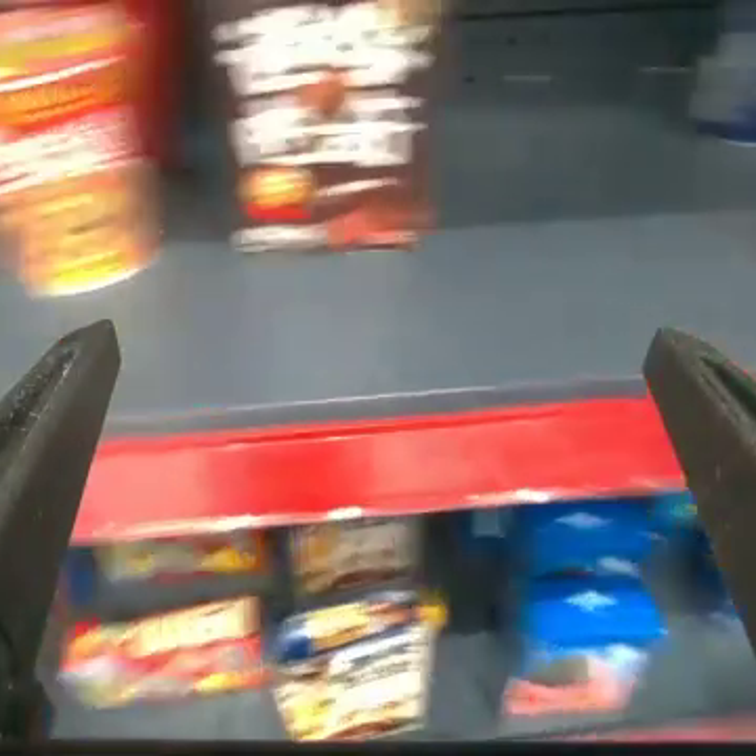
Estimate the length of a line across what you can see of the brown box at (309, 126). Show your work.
Physical size ≈ 8.6 cm
Opposite edges: (229, 126), (427, 126)
Size in the image = 427 − 229 = 198 px
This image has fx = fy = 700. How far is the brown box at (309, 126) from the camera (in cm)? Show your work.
Distance = focal length × physical size / size in the image = 700 × 8.6 / 198 = 30.4 cm
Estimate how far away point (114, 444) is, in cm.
26.7
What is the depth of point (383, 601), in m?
0.481
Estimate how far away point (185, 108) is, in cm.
45.9
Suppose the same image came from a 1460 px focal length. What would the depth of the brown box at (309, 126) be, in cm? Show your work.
Distance = focal length × physical size / size in the image = 1460 × 8.6 / 198 = 63.4 cm
